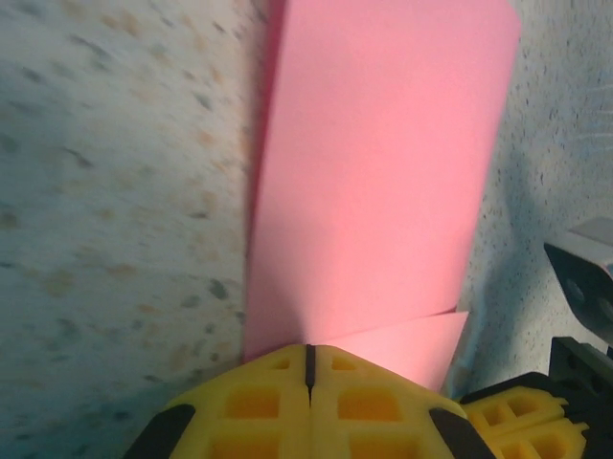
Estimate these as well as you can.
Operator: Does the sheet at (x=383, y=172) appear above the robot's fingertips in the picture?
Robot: yes
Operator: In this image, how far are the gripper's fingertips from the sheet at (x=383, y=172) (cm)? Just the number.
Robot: 5.5
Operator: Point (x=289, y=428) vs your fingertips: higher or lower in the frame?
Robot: lower
